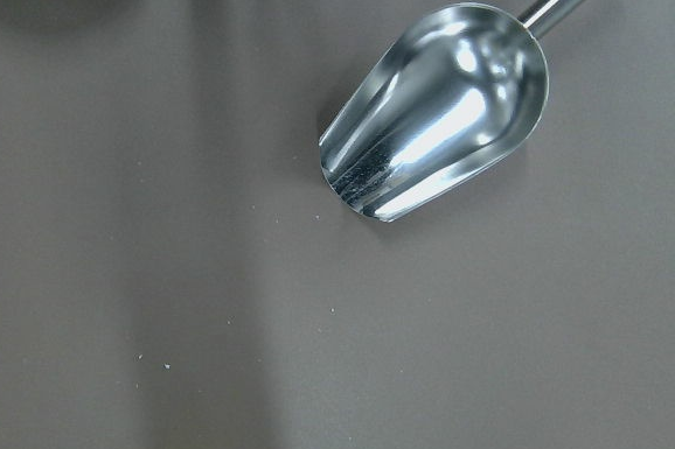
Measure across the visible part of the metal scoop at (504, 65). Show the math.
Actual size ≈ 8.3 cm
Endpoints: (443, 8), (545, 103)
Size in the image = √((545 - 443)² + (103 - 8)²) = 139 px
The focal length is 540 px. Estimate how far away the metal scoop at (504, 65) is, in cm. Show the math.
Distance from the camera = focal length · actual size / size in the image = 540 · 8.3 / 139 = 32.2 cm
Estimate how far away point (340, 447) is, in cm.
36.2
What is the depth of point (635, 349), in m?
0.35
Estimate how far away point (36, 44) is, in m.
0.37
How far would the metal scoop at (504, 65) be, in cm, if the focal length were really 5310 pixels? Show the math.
Distance from the camera = focal length · actual size / size in the image = 5310 · 8.3 / 139 = 317.1 cm
